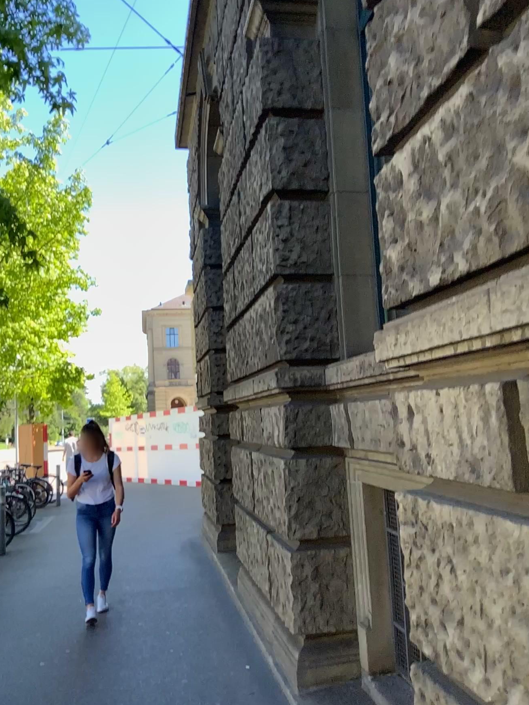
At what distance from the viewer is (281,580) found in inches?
149

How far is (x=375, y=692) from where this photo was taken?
10.4 feet

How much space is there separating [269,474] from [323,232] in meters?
1.50

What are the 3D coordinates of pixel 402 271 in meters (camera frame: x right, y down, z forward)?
(0.41, -0.24, 1.89)

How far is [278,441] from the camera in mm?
3785

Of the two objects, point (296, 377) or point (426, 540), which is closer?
point (426, 540)

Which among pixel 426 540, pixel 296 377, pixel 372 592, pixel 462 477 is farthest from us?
pixel 296 377

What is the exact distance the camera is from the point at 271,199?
3.88 m

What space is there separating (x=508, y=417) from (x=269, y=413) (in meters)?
2.61

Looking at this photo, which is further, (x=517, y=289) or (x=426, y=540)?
(x=426, y=540)

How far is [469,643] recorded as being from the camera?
5.17ft

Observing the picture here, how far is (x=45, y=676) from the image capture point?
4.08m

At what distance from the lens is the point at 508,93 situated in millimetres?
1322

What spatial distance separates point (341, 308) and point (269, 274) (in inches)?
19.4

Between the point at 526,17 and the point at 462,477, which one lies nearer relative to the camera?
the point at 526,17

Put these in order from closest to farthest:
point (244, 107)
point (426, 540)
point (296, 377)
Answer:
point (426, 540) → point (296, 377) → point (244, 107)

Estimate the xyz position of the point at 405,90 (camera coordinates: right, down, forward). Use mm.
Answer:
(407, -759, 1845)

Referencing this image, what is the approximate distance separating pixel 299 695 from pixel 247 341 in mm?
2331

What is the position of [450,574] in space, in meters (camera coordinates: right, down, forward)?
(0.48, 0.57, 1.65)

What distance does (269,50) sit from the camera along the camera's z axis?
4.02 m

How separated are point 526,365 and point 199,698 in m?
3.06

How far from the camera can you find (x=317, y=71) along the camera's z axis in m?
3.91

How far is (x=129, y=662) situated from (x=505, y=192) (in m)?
4.00
